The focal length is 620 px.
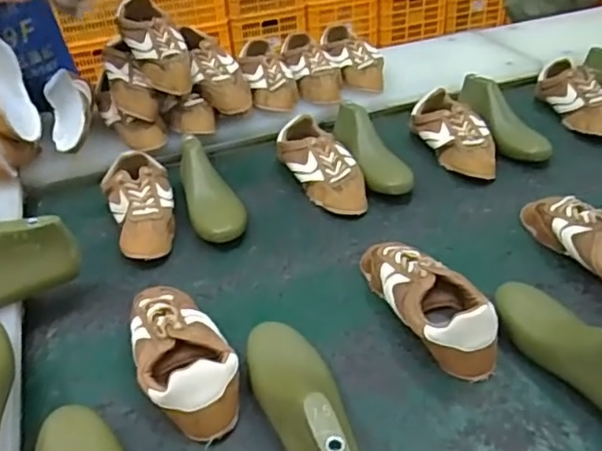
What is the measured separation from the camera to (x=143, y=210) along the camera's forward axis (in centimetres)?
88.5

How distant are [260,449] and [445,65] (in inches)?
36.48

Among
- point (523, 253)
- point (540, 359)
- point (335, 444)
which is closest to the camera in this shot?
point (335, 444)

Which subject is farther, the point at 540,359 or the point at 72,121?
the point at 72,121

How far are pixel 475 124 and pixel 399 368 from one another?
517 millimetres

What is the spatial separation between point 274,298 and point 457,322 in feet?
0.80

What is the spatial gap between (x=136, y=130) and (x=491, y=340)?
69.2cm

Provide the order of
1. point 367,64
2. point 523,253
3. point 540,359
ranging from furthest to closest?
1. point 367,64
2. point 523,253
3. point 540,359

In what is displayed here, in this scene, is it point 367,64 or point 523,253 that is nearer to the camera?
point 523,253

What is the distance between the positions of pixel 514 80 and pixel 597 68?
0.496ft

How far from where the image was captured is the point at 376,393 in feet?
2.13

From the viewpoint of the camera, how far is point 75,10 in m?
0.96

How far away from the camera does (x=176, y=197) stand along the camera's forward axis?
37.53 inches

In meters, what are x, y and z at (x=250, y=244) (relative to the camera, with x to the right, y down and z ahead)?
(-0.073, 0.028, 0.891)

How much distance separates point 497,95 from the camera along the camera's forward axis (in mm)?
1089

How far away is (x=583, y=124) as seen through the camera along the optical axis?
3.532 feet

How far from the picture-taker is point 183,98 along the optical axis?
3.573 feet

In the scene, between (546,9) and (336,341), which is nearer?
(336,341)

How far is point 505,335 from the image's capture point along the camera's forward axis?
27.15 inches

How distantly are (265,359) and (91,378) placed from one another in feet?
0.68

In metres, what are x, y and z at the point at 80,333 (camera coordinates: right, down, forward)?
(-0.272, 0.133, 0.759)

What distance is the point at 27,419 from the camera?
644 millimetres

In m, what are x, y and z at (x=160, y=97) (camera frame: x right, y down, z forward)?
(-0.252, -0.230, 1.108)
